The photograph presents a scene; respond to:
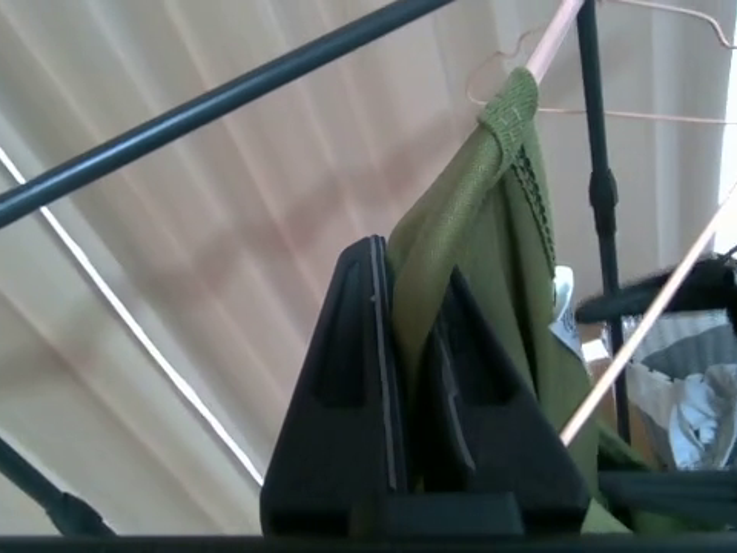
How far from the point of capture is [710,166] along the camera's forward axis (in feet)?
3.78

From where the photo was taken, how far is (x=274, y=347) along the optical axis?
790 mm

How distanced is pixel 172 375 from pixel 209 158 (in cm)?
33.0

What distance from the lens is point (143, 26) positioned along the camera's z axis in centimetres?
53.3

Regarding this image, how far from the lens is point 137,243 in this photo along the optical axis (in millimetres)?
632

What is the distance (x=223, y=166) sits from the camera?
635mm

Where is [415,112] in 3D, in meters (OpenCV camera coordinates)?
(0.068, -0.236, 0.722)

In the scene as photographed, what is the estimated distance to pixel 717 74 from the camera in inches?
40.26

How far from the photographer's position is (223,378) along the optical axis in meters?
0.78

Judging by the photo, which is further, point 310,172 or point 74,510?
point 310,172

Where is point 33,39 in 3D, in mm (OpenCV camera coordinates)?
(-341, -242, 495)

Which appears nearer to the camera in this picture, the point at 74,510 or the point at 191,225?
the point at 74,510

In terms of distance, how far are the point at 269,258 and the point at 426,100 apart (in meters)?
0.32

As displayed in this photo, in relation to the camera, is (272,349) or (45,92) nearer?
(45,92)

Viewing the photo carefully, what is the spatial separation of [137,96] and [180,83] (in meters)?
0.05

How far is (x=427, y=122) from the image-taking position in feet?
2.42

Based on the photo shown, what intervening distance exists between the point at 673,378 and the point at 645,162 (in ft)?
1.48

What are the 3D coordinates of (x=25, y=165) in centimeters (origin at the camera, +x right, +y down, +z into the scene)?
(-37.9, -12.3, 53.8)

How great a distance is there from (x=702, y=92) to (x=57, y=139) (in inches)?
45.72

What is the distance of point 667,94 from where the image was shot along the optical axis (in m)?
0.98

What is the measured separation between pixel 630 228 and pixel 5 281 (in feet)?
3.78
